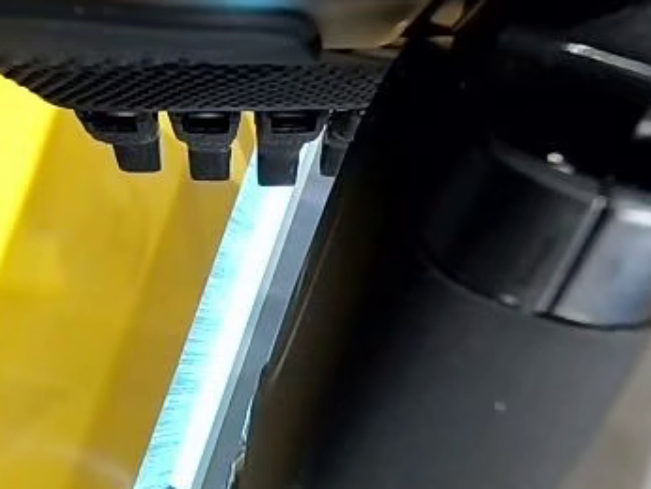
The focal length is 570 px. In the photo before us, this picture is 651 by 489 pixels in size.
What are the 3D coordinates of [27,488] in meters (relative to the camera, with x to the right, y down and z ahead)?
(-0.352, 0.288, 0.644)

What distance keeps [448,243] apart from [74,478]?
0.798 metres

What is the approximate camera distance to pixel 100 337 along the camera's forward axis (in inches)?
26.92

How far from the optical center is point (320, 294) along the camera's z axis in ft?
0.232

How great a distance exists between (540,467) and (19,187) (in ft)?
1.813

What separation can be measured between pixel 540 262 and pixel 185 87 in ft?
0.205

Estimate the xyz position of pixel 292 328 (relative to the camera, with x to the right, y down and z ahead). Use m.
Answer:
(-0.005, 0.011, 0.076)

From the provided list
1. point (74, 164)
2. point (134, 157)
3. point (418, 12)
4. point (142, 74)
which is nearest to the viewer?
point (418, 12)

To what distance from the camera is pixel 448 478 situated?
2.83 inches

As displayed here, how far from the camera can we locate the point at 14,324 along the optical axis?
55.7 centimetres

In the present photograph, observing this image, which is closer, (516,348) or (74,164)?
(516,348)

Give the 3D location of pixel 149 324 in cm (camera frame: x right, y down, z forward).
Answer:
(-24.3, 11.1, 76.3)

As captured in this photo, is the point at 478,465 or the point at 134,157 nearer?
the point at 478,465

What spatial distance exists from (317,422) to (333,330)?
0.013 m

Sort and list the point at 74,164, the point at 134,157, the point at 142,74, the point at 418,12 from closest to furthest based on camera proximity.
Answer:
the point at 418,12, the point at 142,74, the point at 134,157, the point at 74,164

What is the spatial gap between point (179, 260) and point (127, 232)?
0.406ft

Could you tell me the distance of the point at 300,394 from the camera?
0.075 m

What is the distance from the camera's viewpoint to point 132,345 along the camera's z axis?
74.4 cm

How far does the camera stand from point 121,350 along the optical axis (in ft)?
2.384

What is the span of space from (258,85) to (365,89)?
0.019 meters

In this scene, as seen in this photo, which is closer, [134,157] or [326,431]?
[326,431]

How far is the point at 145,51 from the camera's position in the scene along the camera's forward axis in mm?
64

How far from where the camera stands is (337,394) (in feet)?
0.230
